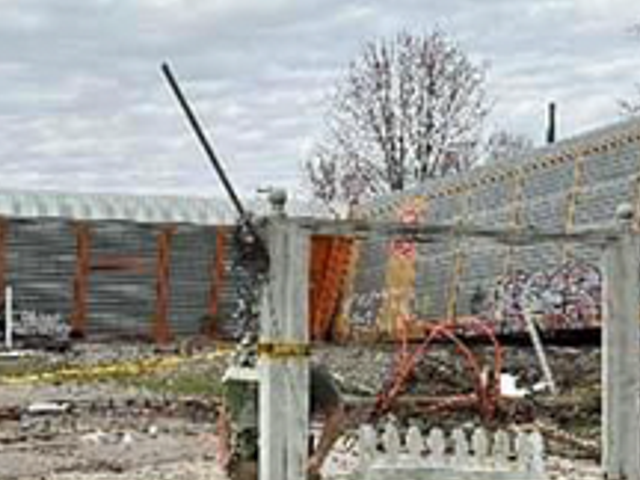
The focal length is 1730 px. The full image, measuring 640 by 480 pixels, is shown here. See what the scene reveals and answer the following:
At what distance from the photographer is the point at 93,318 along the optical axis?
52.3 metres

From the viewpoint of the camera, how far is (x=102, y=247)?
52553mm

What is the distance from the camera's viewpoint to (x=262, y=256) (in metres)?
8.82

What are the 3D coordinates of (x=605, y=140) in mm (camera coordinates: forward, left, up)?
(28441, -4520, 1596)

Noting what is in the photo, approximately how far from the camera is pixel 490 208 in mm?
33285

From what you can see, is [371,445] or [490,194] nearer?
[371,445]

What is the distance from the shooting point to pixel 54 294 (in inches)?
2037

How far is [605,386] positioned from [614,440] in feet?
0.98

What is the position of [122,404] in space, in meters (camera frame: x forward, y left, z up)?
(28.46, 3.25, -2.73)

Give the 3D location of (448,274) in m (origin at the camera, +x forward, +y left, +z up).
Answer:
(33.24, -2.40, -0.64)

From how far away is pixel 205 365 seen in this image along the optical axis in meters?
38.0

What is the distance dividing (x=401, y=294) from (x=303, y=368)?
27048 millimetres

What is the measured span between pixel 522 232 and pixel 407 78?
2618 inches

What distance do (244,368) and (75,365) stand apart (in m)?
31.6

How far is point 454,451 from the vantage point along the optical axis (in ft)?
29.6

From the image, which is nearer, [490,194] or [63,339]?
[490,194]

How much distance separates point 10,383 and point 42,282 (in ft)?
64.7

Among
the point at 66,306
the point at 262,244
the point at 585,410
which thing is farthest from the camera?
the point at 66,306

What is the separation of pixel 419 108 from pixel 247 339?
6571 cm

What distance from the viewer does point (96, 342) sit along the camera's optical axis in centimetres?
5184

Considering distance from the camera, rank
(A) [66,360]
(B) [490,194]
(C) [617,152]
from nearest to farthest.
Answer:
(C) [617,152] → (B) [490,194] → (A) [66,360]

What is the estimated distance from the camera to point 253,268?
889cm

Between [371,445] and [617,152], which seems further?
[617,152]
